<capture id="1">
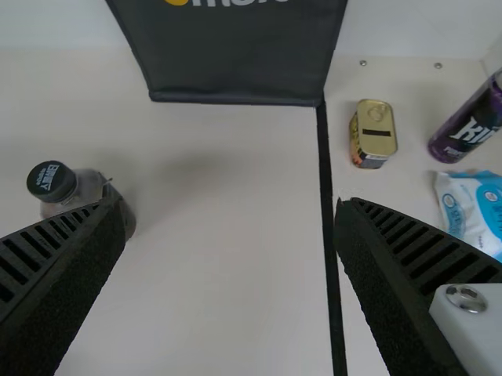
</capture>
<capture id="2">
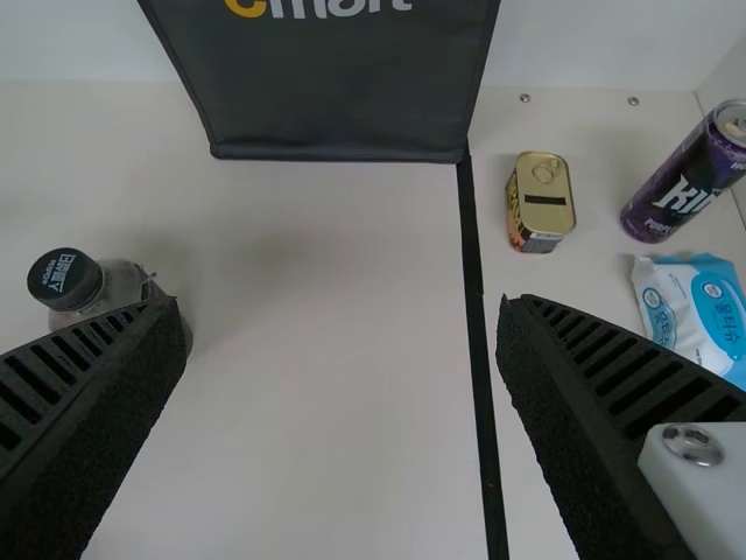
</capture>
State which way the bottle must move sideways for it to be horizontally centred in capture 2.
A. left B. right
B
